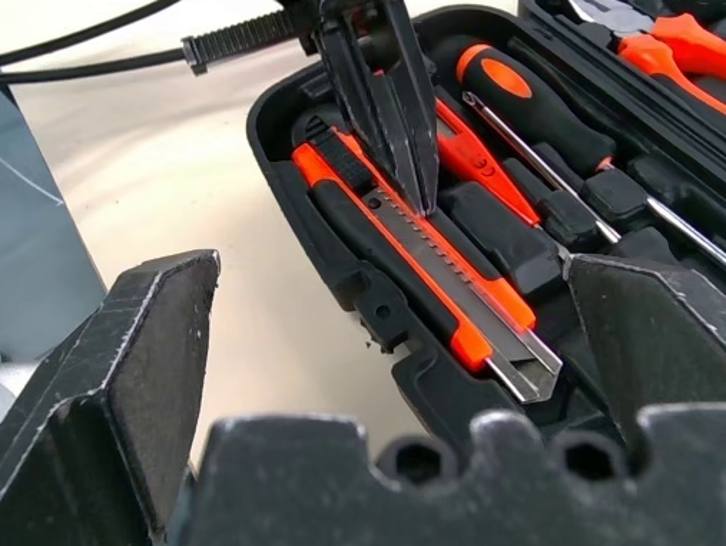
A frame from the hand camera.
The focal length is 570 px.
Between the surface at (665, 116) and the surface at (540, 412), what's closest to the camera?
Answer: The surface at (540, 412) is closer to the camera.
Find the distance between the surface at (720, 204) and the camera. (Unit: meters)
Answer: Somewhere near 0.206 metres.
How far does the camera sit from the knife seen at (427, 271)? (Unit: meters)
Answer: 0.198 metres from the camera.
Depth to the surface at (497, 386), please. (Unit: meters)
Answer: It's 0.177 metres away.
